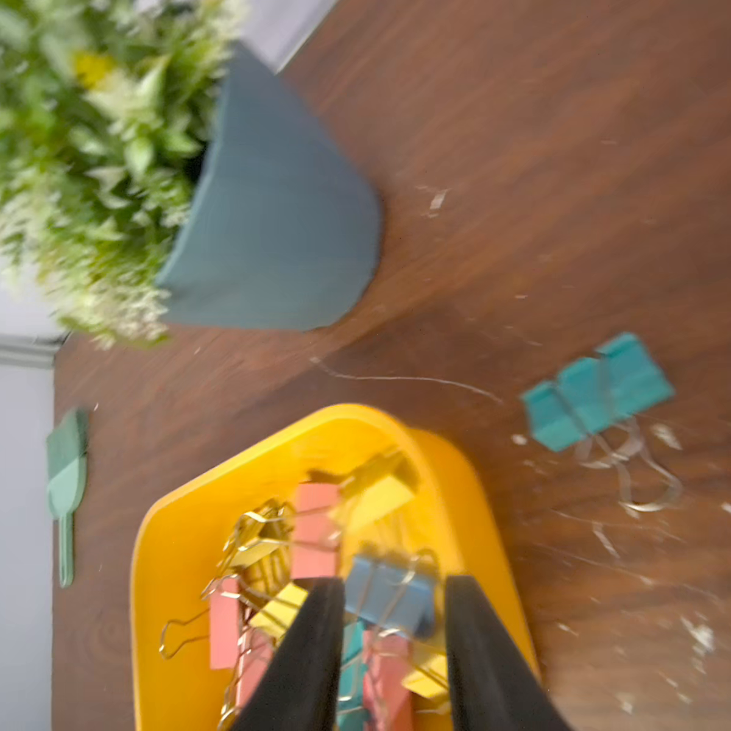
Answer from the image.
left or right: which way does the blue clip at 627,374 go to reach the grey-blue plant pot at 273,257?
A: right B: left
B
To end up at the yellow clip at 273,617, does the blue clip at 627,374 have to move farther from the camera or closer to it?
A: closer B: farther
B
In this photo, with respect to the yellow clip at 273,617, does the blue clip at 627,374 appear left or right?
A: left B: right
B
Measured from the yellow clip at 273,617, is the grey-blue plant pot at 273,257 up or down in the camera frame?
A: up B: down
A
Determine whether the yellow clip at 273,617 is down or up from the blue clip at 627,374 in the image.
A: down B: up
A
